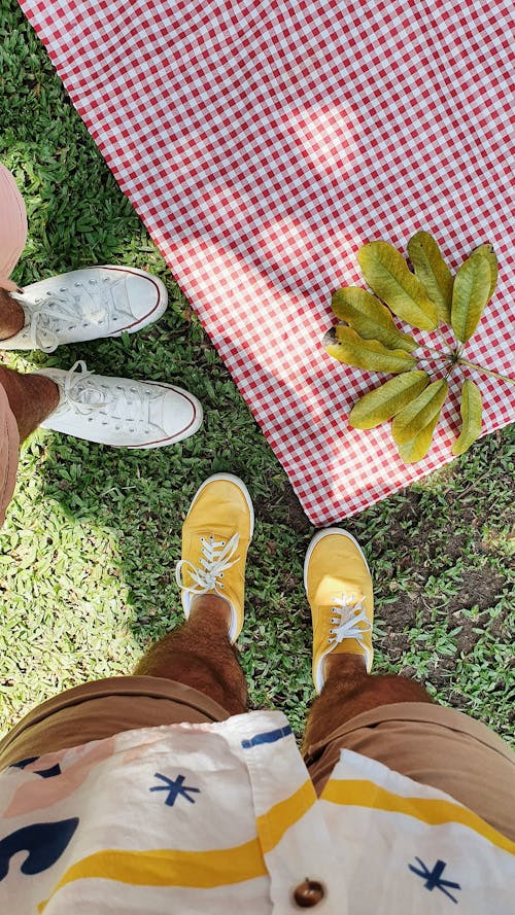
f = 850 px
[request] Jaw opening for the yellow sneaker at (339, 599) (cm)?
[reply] 10.3 centimeters
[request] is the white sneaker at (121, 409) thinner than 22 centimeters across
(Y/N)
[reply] Y
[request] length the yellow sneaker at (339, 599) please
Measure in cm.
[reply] 26.4 centimeters
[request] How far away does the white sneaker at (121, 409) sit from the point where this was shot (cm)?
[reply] 135.6 centimeters
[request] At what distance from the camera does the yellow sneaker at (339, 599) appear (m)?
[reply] 1.364 meters
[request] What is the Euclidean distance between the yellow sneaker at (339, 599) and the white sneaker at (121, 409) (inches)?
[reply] 18.3 inches
